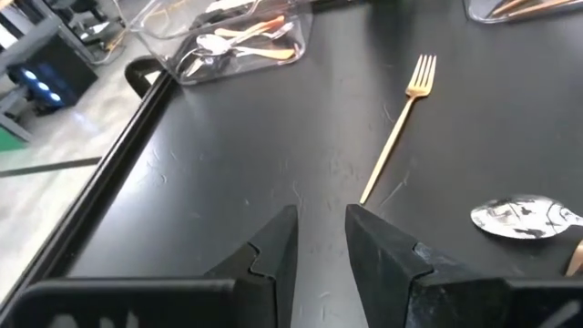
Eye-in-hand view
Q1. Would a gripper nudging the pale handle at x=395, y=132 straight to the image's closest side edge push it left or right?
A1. right

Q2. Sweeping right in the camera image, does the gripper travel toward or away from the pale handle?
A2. toward

